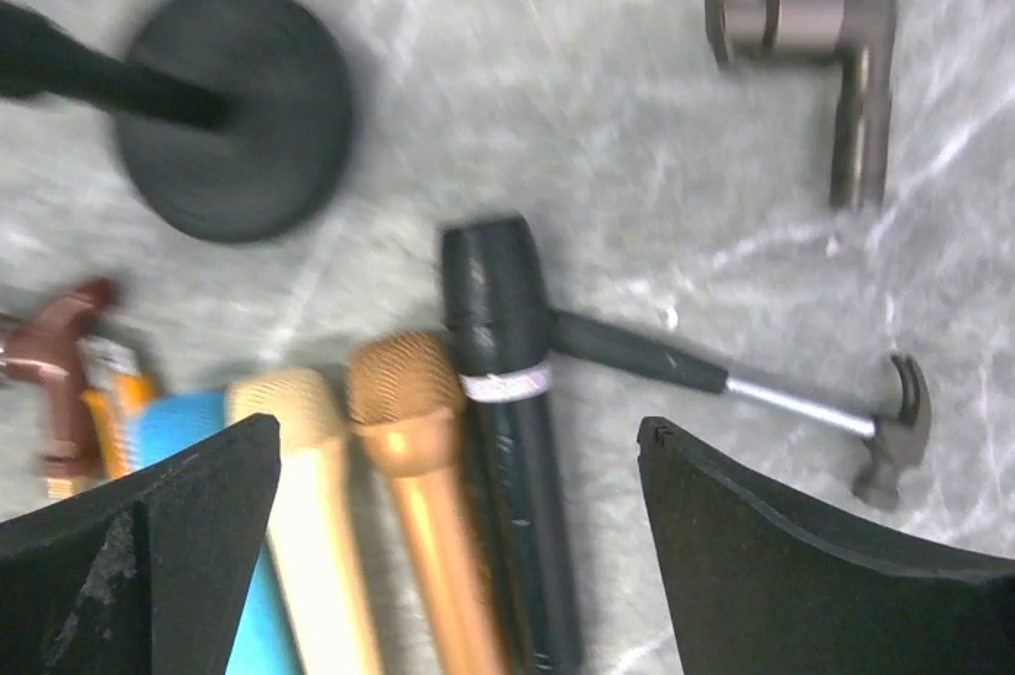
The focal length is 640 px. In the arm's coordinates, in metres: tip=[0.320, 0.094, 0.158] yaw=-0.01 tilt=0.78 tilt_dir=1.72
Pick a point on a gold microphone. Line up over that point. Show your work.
Gold microphone: pixel (407, 401)
Going straight down, the gripper lands at: (506, 367)
Offset right in the image ≈ -0.038 m
Offset up in the image ≈ -0.012 m
Image right, in the arm's axes = (cos(yaw), sin(yaw)) = (cos(-0.01), sin(-0.01)) = (1.000, -0.010)
Image up, in the arm's axes = (-sin(yaw), cos(yaw)) = (0.010, 1.000)
Move = offset right · image right + offset up · image up = -0.038 · (1.000, -0.010) + (-0.012) · (0.010, 1.000) = (-0.038, -0.012) m
Target = tip + move = (0.320, 0.094) + (-0.038, -0.012) = (0.282, 0.082) m
Length of the move = √((-0.038)² + (-0.012)²) = 0.040 m
Lined up already (within 0.02 m)? 0.040 ≥ 0.02, so no
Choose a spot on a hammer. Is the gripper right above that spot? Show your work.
Hammer: pixel (587, 339)
Going straight down, the gripper lands at: (506, 367)
Offset right in the image ≈ 0.032 m
Offset up in the image ≈ 0.009 m
Image right, in the arm's axes = (cos(yaw), sin(yaw)) = (cos(-0.01), sin(-0.01)) = (1.000, -0.010)
Image up, in the arm's axes = (-sin(yaw), cos(yaw)) = (0.010, 1.000)
Move = offset right · image right + offset up · image up = 0.032 · (1.000, -0.010) + 0.009 · (0.010, 1.000) = (0.032, 0.009) m
Target = tip + move = (0.320, 0.094) + (0.032, 0.009) = (0.352, 0.103) m
Length of the move = √(0.032² + 0.009²) = 0.033 m
Lined up (within 0.02 m)? 0.033 ≥ 0.02, so no
